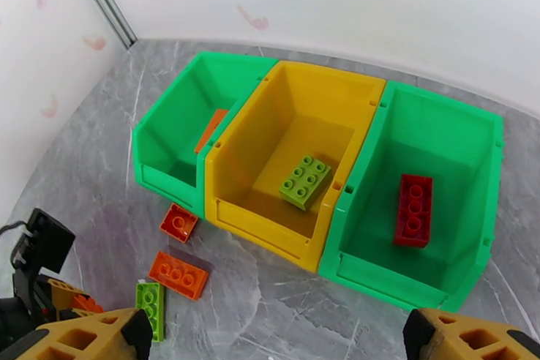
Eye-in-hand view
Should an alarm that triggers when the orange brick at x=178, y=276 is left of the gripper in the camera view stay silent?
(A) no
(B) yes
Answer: A
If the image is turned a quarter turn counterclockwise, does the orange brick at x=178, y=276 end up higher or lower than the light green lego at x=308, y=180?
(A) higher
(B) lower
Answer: B
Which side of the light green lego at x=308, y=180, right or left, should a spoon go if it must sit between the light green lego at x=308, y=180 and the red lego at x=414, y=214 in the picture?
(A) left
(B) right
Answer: B
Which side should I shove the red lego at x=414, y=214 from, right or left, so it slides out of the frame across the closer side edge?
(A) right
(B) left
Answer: B
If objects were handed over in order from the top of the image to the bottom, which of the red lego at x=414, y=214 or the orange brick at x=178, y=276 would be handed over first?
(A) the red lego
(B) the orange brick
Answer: A
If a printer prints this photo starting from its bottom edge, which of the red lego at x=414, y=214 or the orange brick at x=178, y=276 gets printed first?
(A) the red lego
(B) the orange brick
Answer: B
